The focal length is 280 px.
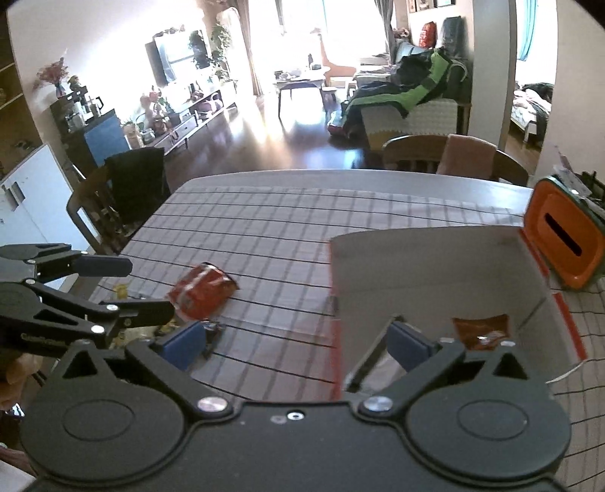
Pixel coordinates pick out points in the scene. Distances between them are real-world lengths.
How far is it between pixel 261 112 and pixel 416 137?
3.59 meters

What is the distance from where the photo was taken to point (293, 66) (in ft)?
12.06

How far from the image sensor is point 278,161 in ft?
8.29

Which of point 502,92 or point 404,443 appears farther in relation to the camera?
point 502,92

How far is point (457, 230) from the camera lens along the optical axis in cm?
32.2

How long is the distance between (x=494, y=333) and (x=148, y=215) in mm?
1368

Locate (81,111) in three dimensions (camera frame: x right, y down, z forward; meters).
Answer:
(-1.829, -1.240, 1.623)

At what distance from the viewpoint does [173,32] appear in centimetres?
258.2

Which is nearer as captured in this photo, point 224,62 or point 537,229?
point 537,229

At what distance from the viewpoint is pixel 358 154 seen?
2.37 m

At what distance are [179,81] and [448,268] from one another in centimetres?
397.2

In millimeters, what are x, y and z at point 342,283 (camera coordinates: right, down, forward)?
(64, 36, 393)

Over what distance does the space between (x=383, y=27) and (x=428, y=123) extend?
314.5cm

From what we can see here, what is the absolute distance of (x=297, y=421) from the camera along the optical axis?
0.05 m

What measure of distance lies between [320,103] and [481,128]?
243.0 cm

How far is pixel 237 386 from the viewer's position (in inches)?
13.07

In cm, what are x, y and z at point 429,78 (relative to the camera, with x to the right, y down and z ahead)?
(89.7, -121.4, 146.8)

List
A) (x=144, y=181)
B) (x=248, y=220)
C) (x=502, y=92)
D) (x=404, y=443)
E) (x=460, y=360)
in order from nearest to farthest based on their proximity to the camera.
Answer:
(x=404, y=443) < (x=460, y=360) < (x=248, y=220) < (x=144, y=181) < (x=502, y=92)

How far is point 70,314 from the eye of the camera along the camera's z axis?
0.11 meters

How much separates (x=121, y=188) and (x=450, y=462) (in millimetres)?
1379

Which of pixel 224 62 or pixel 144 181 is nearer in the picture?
pixel 144 181

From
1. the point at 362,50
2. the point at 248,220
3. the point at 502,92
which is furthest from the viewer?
the point at 362,50

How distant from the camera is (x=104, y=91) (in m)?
1.92
